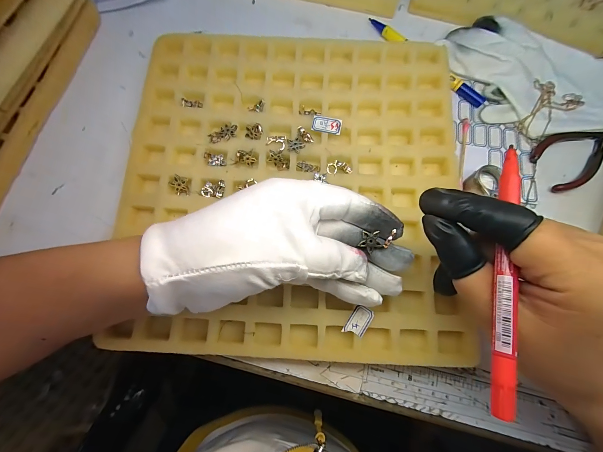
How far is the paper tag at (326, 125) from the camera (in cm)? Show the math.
Opposite edges: (312, 122), (341, 127)
Physical size ≈ 2.5 cm
Size in pixels = √((341 - 312)² + (127 - 122)²) = 29 px
Focal length ≈ 270 px
Depth = focal length × physical size / size in pixels = 270 × 2.5 / 29 = 23.3 cm
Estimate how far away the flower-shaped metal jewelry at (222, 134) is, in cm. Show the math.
Opposite edges: (209, 140), (237, 126)
Physical size ≈ 2.6 cm
Size in pixels = √((237 - 209)² + (140 - 126)²) = 31 px
Depth = focal length × physical size / size in pixels = 270 × 2.6 / 31 = 22.6 cm
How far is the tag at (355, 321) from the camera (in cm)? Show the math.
Opposite edges: (367, 308), (351, 332)
Physical size ≈ 2.0 cm
Size in pixels = √((367 - 351)² + (332 - 308)²) = 29 px
Depth = focal length × physical size / size in pixels = 270 × 2.0 / 29 = 18.6 cm
